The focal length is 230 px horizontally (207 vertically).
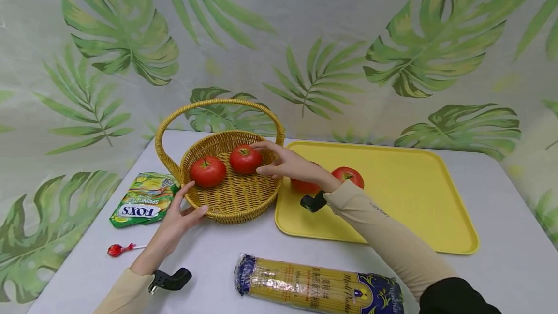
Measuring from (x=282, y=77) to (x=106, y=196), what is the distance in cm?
52.1

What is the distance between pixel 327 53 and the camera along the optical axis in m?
0.457

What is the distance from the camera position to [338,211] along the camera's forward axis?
0.387m

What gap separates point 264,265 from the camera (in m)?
0.446

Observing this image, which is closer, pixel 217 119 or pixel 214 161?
pixel 214 161

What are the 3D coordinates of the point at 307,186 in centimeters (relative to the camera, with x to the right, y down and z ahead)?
(7.4, 8.5, 60.3)

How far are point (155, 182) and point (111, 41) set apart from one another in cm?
35.7

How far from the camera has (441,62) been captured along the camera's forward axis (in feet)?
1.493

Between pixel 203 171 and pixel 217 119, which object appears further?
pixel 217 119

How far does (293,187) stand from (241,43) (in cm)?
38.4

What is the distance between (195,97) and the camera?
24.26 inches

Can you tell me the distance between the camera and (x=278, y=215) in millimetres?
534

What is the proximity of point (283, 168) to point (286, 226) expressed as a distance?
173 millimetres

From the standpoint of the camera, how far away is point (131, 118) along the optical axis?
59.9 cm

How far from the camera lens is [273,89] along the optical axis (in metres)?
0.561

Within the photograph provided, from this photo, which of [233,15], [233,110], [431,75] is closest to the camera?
[233,15]

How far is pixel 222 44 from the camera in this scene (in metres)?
0.481

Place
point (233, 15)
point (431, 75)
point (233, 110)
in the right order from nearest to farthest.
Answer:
point (233, 15), point (431, 75), point (233, 110)

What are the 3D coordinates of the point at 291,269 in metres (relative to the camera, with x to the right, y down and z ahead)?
(0.023, 0.234, 0.443)

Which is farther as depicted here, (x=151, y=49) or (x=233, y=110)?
(x=233, y=110)

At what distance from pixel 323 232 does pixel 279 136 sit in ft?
0.822

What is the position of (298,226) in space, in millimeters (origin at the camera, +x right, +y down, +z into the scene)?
(43, 168, 518)

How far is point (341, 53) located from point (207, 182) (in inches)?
16.47
